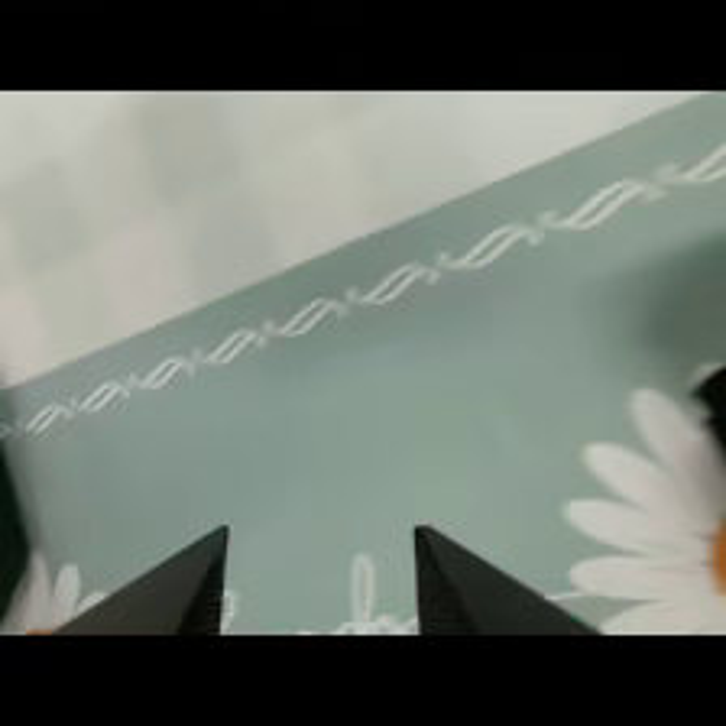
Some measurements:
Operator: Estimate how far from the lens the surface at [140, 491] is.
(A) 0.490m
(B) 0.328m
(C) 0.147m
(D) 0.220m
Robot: (B) 0.328m
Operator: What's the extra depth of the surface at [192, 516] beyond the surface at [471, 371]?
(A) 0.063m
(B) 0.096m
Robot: (A) 0.063m
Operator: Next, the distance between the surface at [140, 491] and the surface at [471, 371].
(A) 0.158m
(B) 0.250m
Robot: (A) 0.158m
